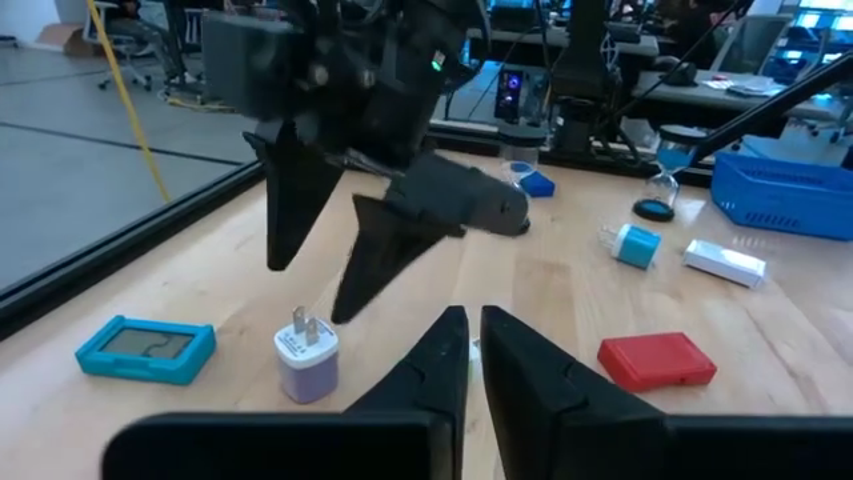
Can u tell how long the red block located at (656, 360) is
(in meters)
I'd say 0.066m.
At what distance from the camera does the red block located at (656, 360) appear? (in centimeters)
Somewhere near 26.6cm.
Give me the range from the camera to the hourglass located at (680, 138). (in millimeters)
Somewhere near 454mm.
